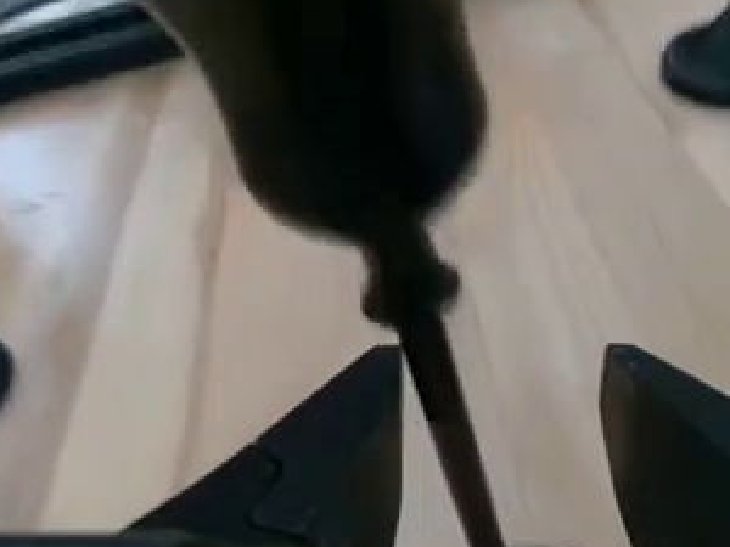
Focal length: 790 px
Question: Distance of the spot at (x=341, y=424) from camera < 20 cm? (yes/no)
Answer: yes

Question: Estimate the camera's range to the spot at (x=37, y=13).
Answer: around 59.4 cm

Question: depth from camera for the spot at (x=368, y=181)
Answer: around 6.6 cm

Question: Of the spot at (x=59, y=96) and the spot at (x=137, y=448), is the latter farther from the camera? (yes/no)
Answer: no

